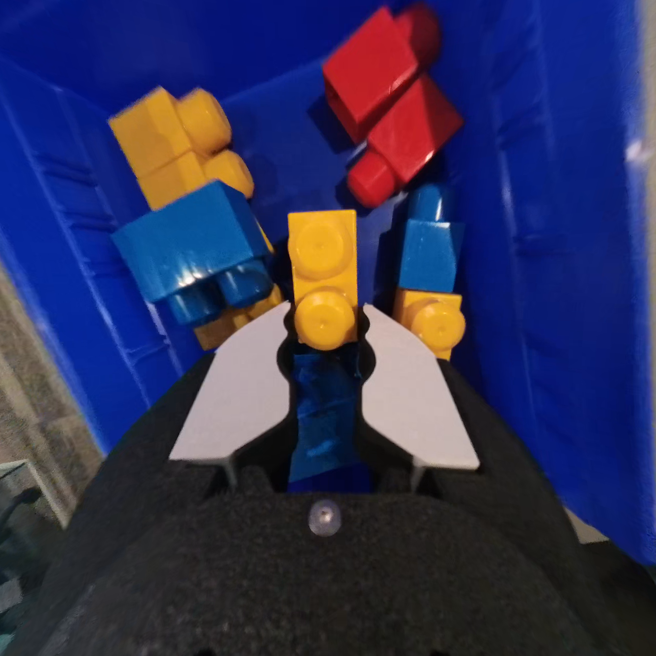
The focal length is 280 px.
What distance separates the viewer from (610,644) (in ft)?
0.132

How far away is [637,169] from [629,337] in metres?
0.052

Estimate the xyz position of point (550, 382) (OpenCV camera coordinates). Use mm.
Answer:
(108, 27, 133)

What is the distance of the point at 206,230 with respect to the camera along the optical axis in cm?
13.2

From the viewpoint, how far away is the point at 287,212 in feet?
0.607

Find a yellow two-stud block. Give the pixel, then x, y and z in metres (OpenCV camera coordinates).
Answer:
(320, 273), at (-0.003, -0.024, 0.119)

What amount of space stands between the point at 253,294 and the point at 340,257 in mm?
53

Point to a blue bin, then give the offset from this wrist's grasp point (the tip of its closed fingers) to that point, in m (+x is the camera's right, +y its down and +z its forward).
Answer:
(567, 248), offset (0.092, -0.021, -0.039)

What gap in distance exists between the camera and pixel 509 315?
14.9 centimetres

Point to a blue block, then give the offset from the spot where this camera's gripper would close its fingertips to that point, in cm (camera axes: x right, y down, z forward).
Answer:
(191, 248), offset (-6.6, -2.9, -0.9)

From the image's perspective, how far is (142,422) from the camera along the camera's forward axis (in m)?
0.069

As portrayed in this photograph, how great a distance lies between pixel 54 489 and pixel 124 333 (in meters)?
1.870

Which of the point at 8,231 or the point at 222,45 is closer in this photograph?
the point at 8,231

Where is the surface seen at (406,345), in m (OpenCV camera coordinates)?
(0.028, 0.006, 0.099)

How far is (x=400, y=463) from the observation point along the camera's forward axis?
66 millimetres

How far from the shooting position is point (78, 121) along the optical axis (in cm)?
14.0

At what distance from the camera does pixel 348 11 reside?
0.139m

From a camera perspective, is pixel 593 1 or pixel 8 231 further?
pixel 8 231

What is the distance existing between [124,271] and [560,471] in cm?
25.4
